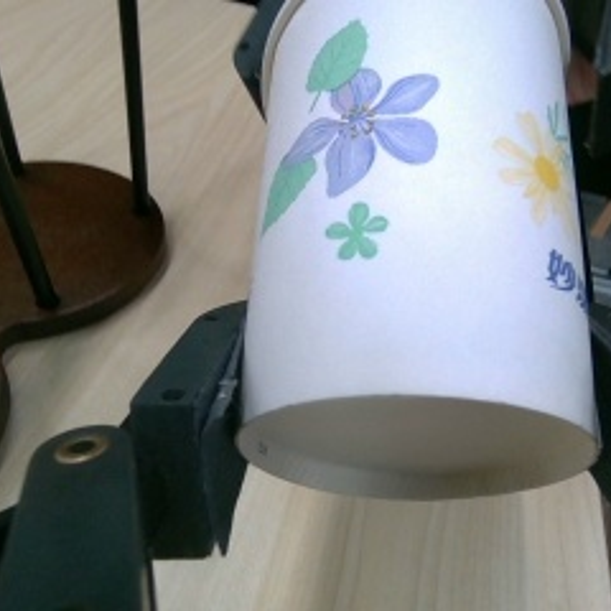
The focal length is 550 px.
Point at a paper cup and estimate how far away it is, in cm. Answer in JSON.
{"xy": [418, 367], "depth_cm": 5.8}
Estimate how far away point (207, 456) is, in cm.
6.8
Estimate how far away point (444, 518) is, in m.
0.184
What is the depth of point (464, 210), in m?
0.066
